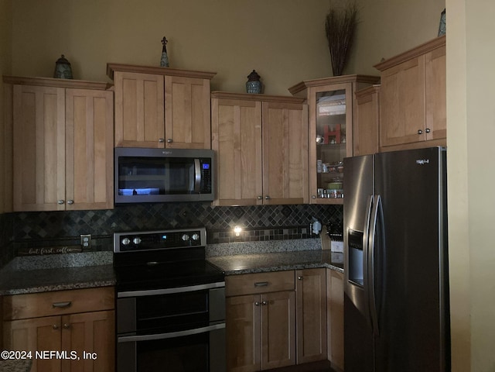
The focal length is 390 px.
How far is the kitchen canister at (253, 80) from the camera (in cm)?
352.5
